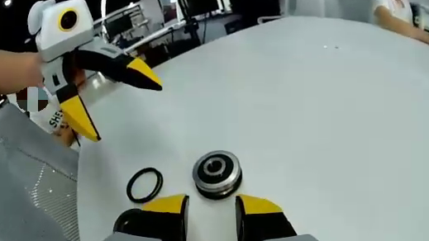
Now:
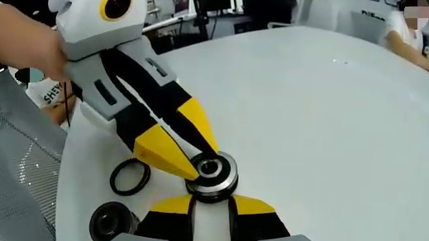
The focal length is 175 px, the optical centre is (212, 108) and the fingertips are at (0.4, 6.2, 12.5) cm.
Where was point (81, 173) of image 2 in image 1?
[98, 188]
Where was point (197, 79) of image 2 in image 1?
[195, 84]
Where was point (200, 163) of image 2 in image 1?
[206, 162]
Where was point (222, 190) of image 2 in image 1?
[226, 186]
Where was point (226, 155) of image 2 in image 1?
[229, 153]
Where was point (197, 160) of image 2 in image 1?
[204, 160]
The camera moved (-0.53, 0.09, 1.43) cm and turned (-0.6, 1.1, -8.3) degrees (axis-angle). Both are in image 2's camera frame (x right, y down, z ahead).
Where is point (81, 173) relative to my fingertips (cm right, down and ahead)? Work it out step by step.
Same point in image 1: (98, 188)
Lens distortion: too large to triangulate
Estimated depth ≈ 15.4 cm
Right of the camera ≈ -15.5 cm
Down from the camera ≈ 7.7 cm
From the fingertips = (right, down, depth) − fingertips = (-15.5, 7.7, 15.4) − (0.4, 6.2, 12.5) = (-15.9, 1.5, 2.9) cm
If I closed now, would that point be between the fingertips? no
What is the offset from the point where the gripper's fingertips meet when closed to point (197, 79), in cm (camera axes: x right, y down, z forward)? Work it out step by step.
Same point in image 1: (195, 84)
Lens distortion: small
Without the rotation = (195, 84) rotated by (0.6, -1.1, 8.3) degrees = (195, 80)
Parallax in x = 195 − 197 = -2 px, too small to triangulate
Estimated depth ≈ 32.6 cm
Right of the camera = (x − centre x) × depth / focal length = (197 − 212) × 32.6 / 175 = -2.8 cm
Down from the camera = (y − centre y) × depth / focal length = (79 − 108) × 32.6 / 175 = -5.4 cm
From the fingertips = (right, down, depth) − fingertips = (-2.8, -5.4, 32.6) − (0.4, 6.2, 12.5) = (-3.2, -11.6, 20.1) cm
If I closed now, would that point be between the fingertips? no
